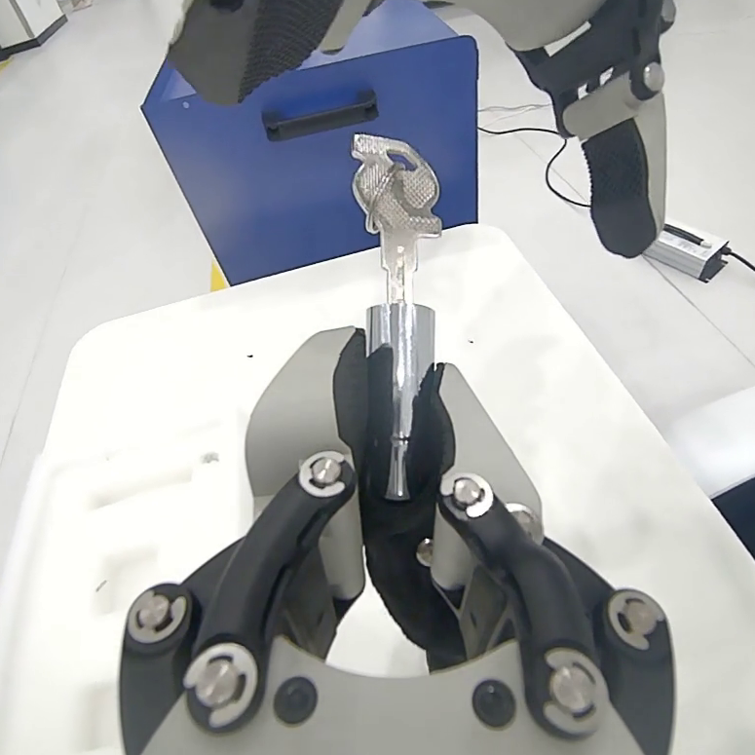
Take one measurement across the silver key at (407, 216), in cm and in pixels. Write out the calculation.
True size ≈ 2.1 cm
Edges: (366, 219), (436, 215)
Apparent size = sqrt((436 - 366)^2 + (219 - 215)^2) = 70 px
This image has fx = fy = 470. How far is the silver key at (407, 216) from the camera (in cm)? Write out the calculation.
Depth = focal length * true size / apparent size = 470 * 2.1 / 70 = 14.1 cm
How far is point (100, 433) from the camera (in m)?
0.500
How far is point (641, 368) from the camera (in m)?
1.194
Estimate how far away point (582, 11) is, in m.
0.128
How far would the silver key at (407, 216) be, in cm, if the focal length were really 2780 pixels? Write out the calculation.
Depth = focal length * true size / apparent size = 2780 * 2.1 / 70 = 83.4 cm
